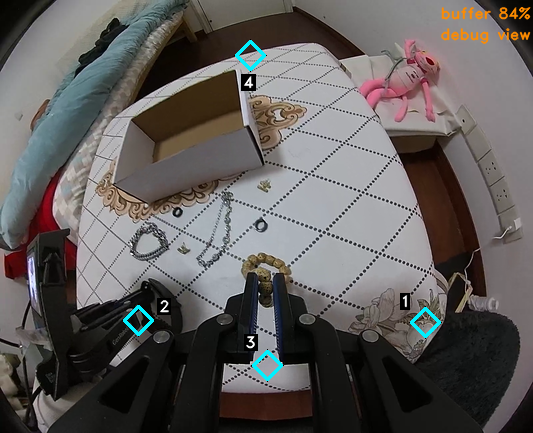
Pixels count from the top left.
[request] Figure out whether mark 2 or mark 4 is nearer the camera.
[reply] Mark 2.
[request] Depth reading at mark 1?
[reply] 0.151 metres.
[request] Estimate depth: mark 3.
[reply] 0.178 metres.
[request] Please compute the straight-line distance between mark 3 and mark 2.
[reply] 0.139 metres.
